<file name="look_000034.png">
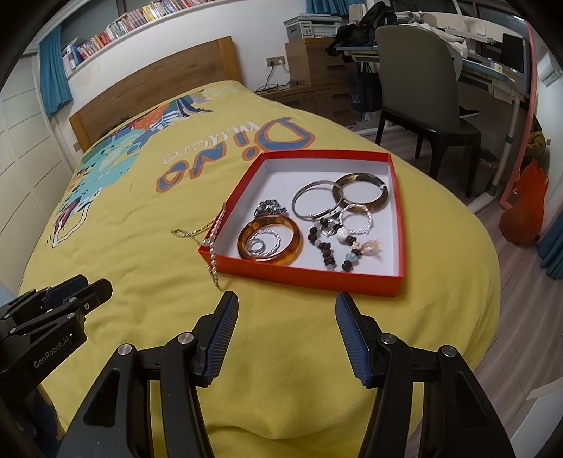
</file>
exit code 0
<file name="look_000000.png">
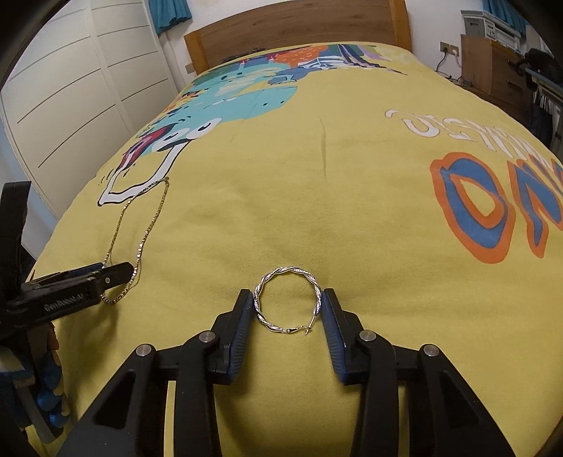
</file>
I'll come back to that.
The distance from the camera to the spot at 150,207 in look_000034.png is 0.35 metres.
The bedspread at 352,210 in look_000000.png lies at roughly 0.13 metres from the camera.
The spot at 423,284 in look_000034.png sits 0.18 metres from the camera.
